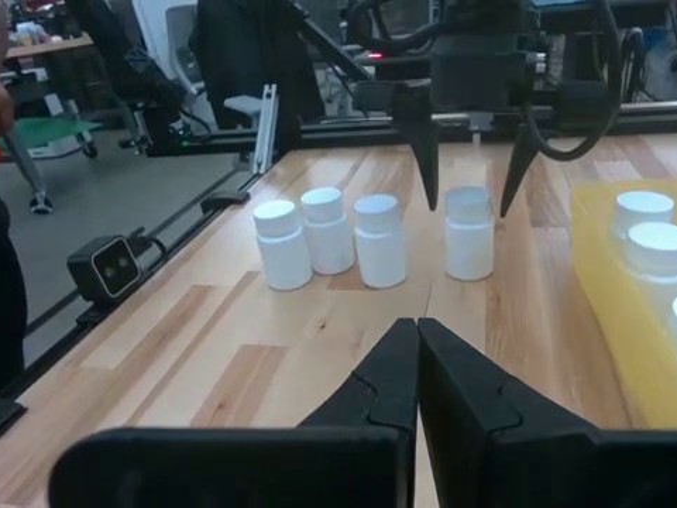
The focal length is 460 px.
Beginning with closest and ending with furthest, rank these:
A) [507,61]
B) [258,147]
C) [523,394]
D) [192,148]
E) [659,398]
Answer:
[523,394] → [659,398] → [507,61] → [258,147] → [192,148]

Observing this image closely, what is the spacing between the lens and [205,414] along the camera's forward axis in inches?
11.59

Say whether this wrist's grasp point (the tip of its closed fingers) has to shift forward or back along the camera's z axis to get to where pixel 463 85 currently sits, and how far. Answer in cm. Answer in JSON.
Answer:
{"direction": "forward", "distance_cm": 17.0}

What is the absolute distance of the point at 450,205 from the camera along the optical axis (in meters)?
0.351

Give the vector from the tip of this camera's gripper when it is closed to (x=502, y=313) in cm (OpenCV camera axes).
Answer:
(10.3, 2.6, 22.4)

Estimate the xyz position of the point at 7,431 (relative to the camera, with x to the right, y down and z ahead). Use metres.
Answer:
(-0.212, 0.114, 0.309)

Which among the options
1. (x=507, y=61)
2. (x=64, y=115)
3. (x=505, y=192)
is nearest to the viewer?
(x=507, y=61)

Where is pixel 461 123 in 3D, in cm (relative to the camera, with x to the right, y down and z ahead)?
(19.2, -20.2, 69.6)

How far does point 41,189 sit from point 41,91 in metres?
0.939

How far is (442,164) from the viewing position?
0.626 metres

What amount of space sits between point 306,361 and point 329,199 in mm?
138

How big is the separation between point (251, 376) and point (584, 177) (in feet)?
1.464

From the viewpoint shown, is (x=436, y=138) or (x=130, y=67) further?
(x=130, y=67)

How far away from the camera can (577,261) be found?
354 mm

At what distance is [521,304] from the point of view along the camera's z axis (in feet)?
1.109

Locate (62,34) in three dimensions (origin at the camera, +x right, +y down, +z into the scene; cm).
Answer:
(-195.9, -156.5, 341.1)

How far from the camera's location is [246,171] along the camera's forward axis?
73.6cm

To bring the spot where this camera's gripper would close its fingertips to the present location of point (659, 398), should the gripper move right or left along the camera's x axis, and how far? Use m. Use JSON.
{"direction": "right", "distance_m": 0.136}

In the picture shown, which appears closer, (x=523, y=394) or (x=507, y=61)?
(x=523, y=394)

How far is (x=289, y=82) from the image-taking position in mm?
725

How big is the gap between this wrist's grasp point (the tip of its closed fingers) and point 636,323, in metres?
0.187

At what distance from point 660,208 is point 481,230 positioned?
0.122m

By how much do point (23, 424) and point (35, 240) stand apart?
277.3cm

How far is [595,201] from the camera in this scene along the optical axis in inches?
13.36

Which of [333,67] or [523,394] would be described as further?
[333,67]

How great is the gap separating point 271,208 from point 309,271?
0.066 metres

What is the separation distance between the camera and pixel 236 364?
0.331m
